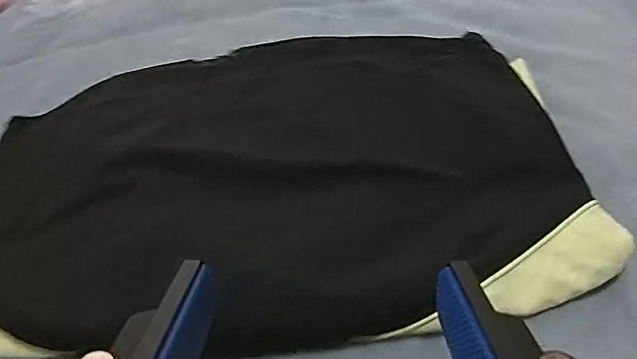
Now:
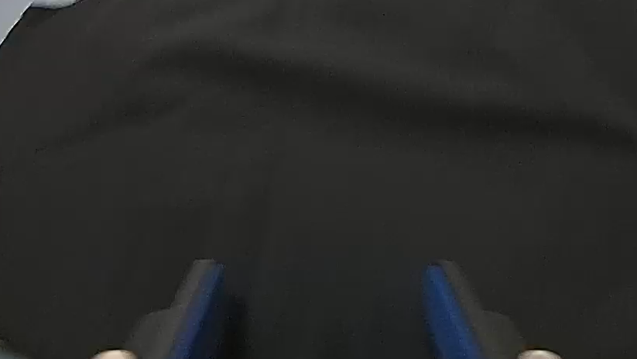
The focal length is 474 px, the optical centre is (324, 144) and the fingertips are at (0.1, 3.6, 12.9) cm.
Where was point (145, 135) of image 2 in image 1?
[115, 204]
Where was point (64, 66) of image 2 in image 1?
[54, 164]
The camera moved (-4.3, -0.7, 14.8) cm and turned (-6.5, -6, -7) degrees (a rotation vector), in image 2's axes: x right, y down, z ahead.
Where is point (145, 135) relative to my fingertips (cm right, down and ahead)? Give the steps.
Same point in image 1: (115, 204)
Lens distortion: too large to triangulate
Estimated depth ≈ 19.7 cm
Right of the camera ≈ -7.8 cm
Down from the camera ≈ -0.4 cm
Offset = (right, down, depth) - fingertips = (-7.8, -0.4, 19.7) - (0.1, 3.6, 12.9) = (-7.9, -4.0, 6.8) cm
Is that point where the fingertips would close? no
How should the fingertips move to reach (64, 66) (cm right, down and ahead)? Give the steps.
Same point in image 1: (54, 164)
Lens distortion: too large to triangulate
Estimated depth ≈ 25.3 cm
Right of the camera ≈ -15.7 cm
Down from the camera ≈ -4.8 cm
Offset = (right, down, depth) - fingertips = (-15.7, -4.8, 25.3) - (0.1, 3.6, 12.9) = (-15.8, -8.4, 12.4) cm
Is that point where the fingertips would close? no
